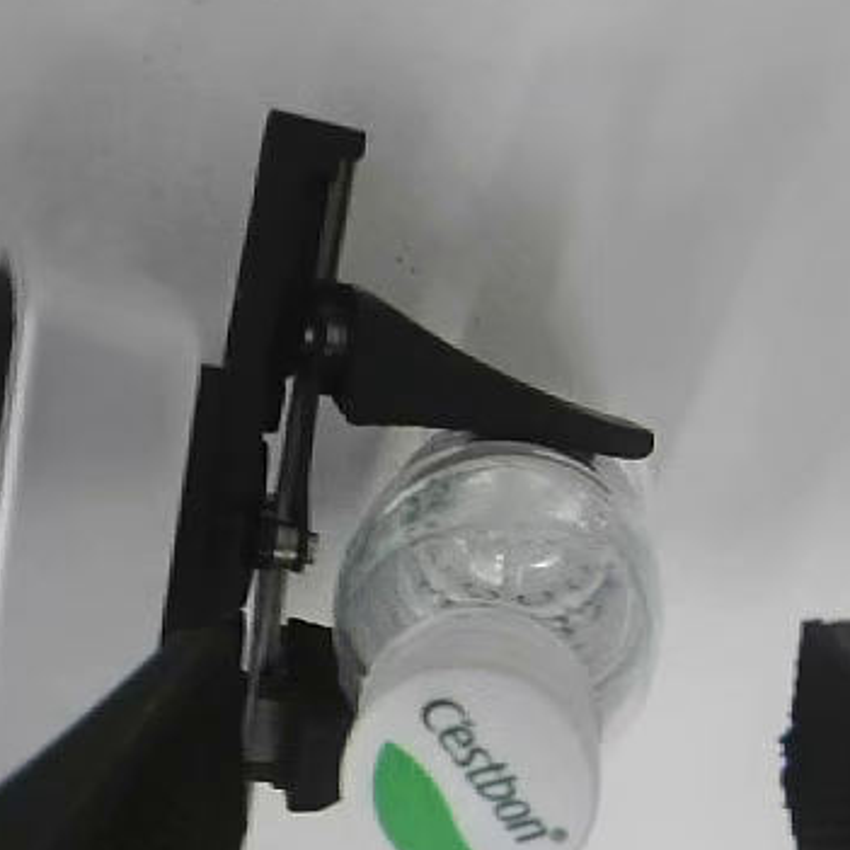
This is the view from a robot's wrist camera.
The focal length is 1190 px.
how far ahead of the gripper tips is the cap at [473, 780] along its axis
About 15mm

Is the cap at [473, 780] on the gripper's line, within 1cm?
No

